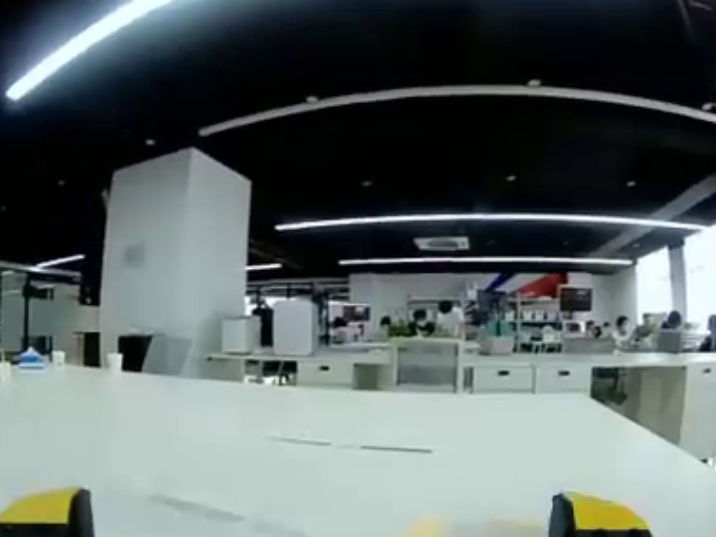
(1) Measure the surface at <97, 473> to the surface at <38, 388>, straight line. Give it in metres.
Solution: The distance of the surface at <97, 473> from the surface at <38, 388> is about 0.896 m.
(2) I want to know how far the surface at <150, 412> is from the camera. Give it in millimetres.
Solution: Seen from the camera, the surface at <150, 412> lies at a depth of 811 mm.
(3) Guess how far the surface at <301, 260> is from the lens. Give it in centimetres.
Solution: The surface at <301, 260> lies at roughly 566.0 cm from the camera.
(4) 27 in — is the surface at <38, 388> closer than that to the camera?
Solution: No
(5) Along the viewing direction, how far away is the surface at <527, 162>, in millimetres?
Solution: The surface at <527, 162> appears at a camera distance of 3790 mm.
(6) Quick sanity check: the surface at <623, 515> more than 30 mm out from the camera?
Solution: Yes
